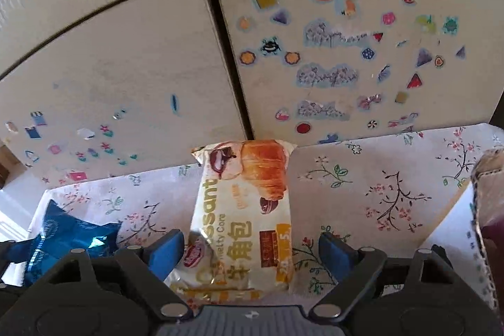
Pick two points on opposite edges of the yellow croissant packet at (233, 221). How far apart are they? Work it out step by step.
Real span ≈ 5.5 cm
Edges: (191, 221), (291, 222)
Apparent span = sqrt((291 - 191)^2 + (222 - 221)^2) = 100 px
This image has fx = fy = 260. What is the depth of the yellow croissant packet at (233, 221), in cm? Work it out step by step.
Distance from the camera = focal length * real span / apparent span = 260 * 5.5 / 100 = 14.3 cm
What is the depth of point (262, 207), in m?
0.141
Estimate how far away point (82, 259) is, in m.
0.072
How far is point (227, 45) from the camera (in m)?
0.146
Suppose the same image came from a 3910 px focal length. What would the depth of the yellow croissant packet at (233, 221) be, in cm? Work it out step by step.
Distance from the camera = focal length * real span / apparent span = 3910 * 5.5 / 100 = 215.1 cm
